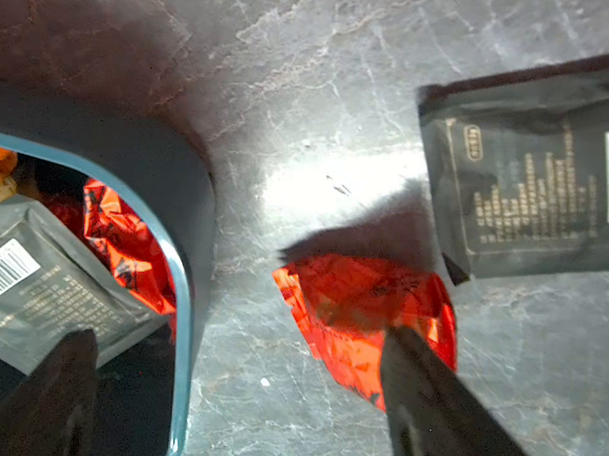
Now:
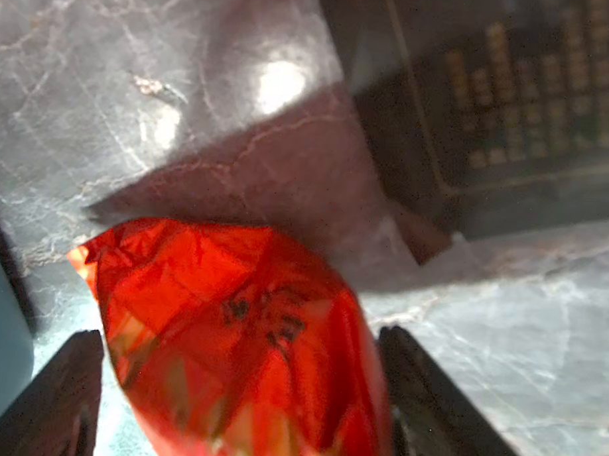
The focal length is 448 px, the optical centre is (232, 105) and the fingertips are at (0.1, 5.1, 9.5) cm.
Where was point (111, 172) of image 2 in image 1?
[296, 223]
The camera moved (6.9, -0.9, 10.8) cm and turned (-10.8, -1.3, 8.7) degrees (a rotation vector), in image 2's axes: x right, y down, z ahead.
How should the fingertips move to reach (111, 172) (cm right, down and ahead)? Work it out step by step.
Match in image 1: (296, 223)
Lens distortion: small
Corrected for the turn = (296, 223) rotated by (10.8, 1.3, -8.7) degrees = (315, 125)
Disparity in x = 315 - 111 = 204 px
Pixels from centre = 315 - 232 = 83 px
Depth = (focal length · move right - pixels from centre · move ahead) / disparity = (448 · 6.9 - 83 · 10.8) / 204 = (3091.2 - 896.4) / 204 = 2194.8 / 204 = 10.8 cm
Right of the camera = (x - centre x) · depth / focal length = (111 - 232) · 10.8 / 448 = -2.9 cm
Down from the camera = (y - centre y) · depth / focal length = (172 - 105) · 10.8 / 448 = 1.6 cm
Offset = (right, down, depth) - fingertips = (-2.9, 1.6, 10.8) - (0.1, 5.1, 9.5) = (-3.0, -3.5, 1.3) cm
Is that point where the fingertips would close? no
